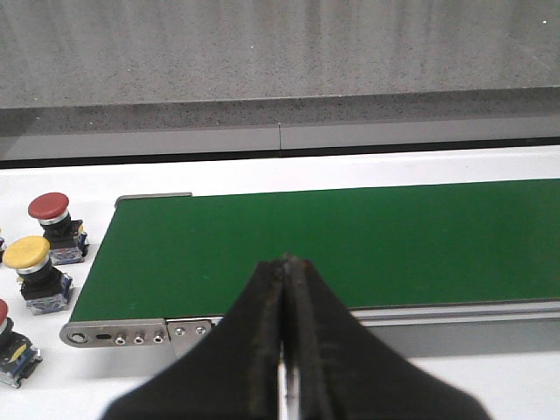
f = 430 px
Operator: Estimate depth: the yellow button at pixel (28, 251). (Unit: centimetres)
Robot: 38.5 cm.
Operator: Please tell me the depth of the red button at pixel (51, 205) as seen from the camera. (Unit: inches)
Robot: 17.1 in.
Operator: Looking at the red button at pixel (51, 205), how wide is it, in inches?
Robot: 1.4 in.
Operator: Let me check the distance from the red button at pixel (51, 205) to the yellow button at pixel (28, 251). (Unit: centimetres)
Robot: 6.3 cm.
